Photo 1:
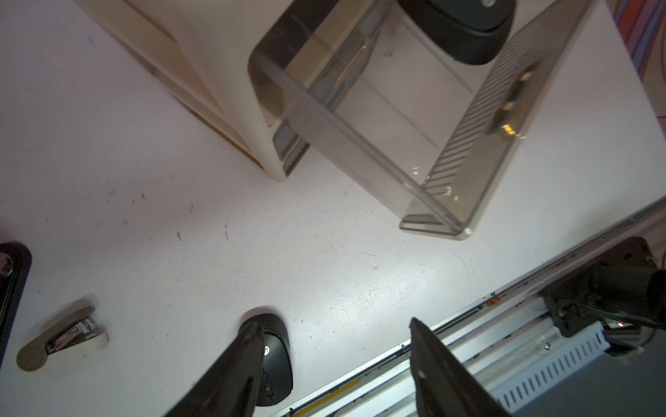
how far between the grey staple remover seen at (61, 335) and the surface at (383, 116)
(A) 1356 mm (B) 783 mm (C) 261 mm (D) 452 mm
D
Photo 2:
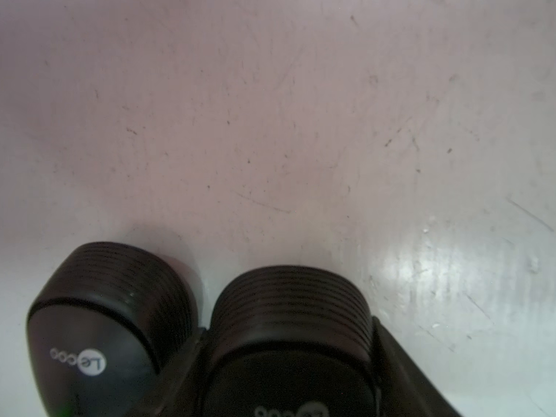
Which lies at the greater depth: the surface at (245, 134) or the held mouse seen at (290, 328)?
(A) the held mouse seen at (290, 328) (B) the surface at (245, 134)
B
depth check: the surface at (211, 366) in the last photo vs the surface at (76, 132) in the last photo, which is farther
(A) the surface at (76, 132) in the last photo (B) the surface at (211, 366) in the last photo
A
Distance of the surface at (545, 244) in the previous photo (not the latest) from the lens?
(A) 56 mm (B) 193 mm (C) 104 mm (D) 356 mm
D
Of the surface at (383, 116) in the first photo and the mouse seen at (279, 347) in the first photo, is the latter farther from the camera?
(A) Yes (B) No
B
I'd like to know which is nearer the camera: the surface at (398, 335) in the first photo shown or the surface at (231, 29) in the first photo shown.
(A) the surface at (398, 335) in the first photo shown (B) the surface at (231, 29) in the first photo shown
B
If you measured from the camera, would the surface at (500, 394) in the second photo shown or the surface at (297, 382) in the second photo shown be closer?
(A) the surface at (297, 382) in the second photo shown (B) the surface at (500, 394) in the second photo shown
A
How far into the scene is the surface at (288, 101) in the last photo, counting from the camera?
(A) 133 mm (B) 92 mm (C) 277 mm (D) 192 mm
B
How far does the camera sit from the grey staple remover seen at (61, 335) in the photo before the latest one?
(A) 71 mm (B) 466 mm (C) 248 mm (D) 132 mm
C
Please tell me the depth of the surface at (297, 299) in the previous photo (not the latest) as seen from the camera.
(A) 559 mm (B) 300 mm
B
